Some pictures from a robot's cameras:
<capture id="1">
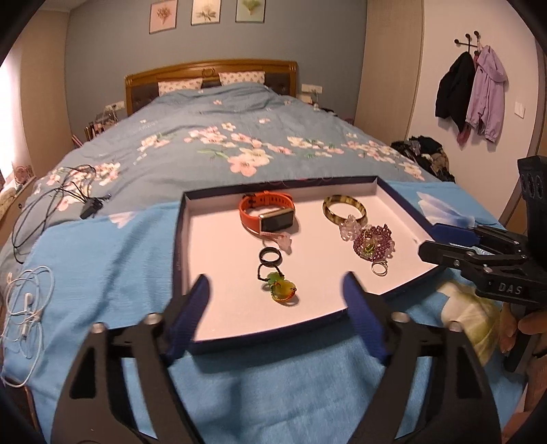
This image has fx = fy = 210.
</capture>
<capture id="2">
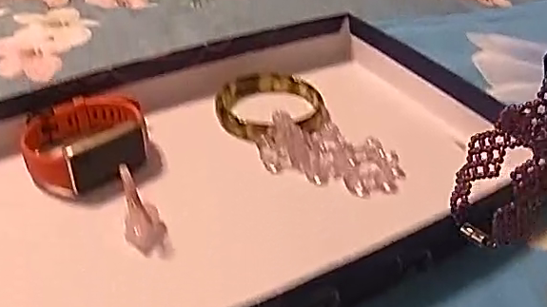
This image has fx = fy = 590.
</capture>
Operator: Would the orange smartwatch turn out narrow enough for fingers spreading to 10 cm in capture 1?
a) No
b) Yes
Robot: b) Yes
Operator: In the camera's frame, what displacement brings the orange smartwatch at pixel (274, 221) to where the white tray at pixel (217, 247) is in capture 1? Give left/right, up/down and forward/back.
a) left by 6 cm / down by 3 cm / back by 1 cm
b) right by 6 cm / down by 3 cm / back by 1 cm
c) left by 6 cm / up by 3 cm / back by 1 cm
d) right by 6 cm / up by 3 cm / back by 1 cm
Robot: a) left by 6 cm / down by 3 cm / back by 1 cm
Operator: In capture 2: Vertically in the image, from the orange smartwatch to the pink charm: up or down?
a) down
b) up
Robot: a) down
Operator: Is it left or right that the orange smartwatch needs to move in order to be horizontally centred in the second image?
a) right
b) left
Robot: a) right
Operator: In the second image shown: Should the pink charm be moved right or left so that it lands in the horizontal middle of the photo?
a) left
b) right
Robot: b) right
